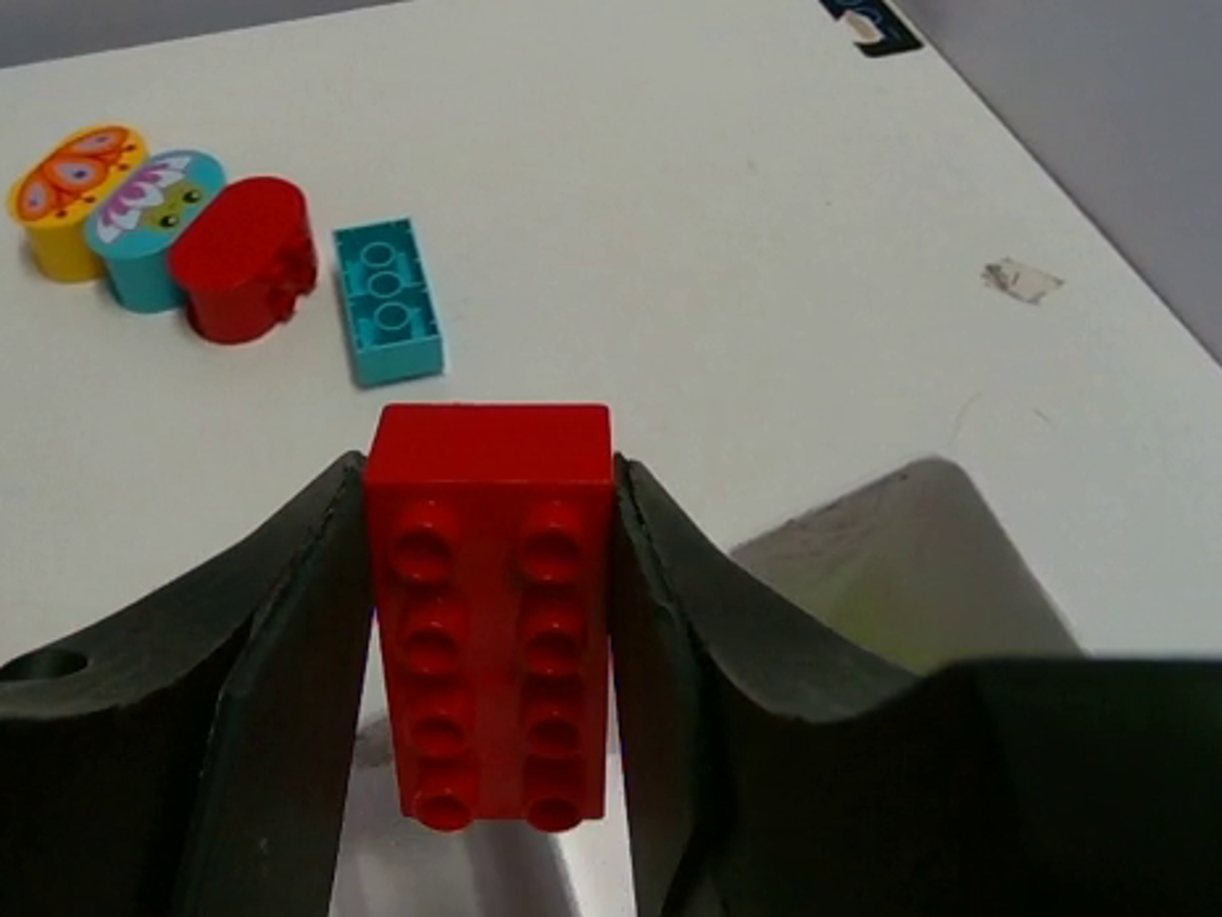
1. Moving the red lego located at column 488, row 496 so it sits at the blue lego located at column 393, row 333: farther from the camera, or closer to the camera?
farther
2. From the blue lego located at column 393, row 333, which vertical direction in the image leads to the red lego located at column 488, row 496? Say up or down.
down
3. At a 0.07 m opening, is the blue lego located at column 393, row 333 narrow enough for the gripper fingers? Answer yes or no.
yes
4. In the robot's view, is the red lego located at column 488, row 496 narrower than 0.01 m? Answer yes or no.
no
